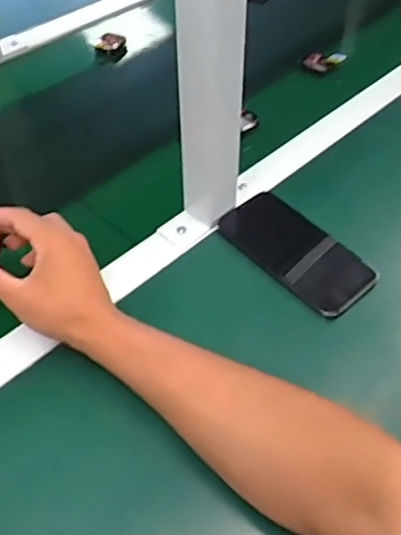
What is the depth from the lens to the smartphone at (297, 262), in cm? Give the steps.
Opposite edges: (238, 206), (357, 300)
True span parallel to the image plane: about 15.4 cm
Apparent span = sqrt((357 - 238)^2 + (300 - 206)^2) = 152 px
Focal length: about 580 px
Depth = focal length * true span / apparent span = 580 * 15.4 / 152 = 58.8 cm
